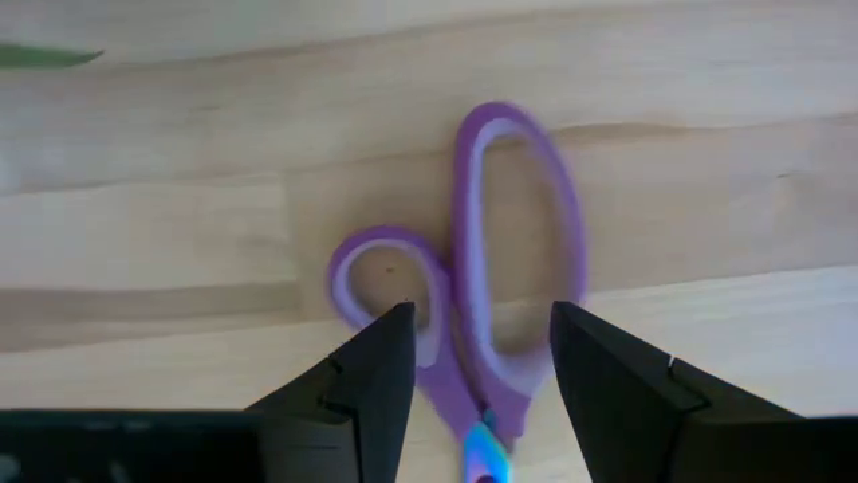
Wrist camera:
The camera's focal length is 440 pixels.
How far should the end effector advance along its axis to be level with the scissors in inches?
The scissors is 0.7 inches ahead.
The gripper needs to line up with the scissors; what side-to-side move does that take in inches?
Estimate: 0.2 inches right.
